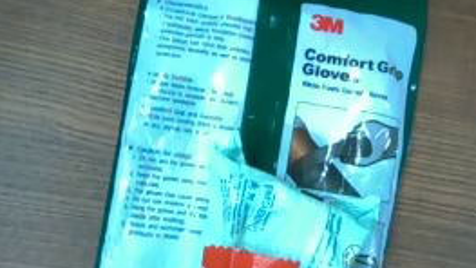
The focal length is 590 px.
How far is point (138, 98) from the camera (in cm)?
26.3
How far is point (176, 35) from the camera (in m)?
0.270
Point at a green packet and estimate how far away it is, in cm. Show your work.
Pixel: (279, 42)
Edge pixels: (121, 132), (398, 179)
Apparent size = sqrt((398 - 121)^2 + (179 - 132)^2) = 281 px
True size: about 12.7 cm
Distance from the camera = focal length * true size / apparent size = 590 * 12.7 / 281 = 26.7 cm
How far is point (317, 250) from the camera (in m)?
0.235
